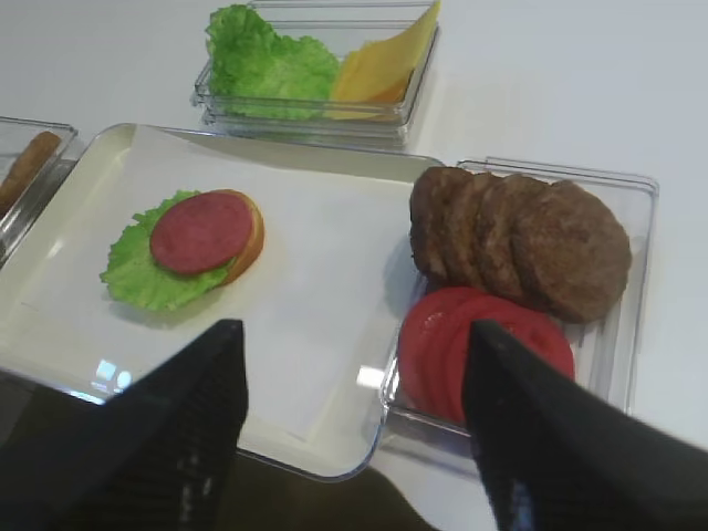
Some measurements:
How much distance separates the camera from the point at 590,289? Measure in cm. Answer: 34.1
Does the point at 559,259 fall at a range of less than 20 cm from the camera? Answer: no
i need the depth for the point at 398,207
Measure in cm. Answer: 44.5
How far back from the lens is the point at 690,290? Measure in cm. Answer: 36.5
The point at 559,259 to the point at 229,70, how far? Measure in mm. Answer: 334
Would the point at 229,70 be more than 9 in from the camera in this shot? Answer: yes
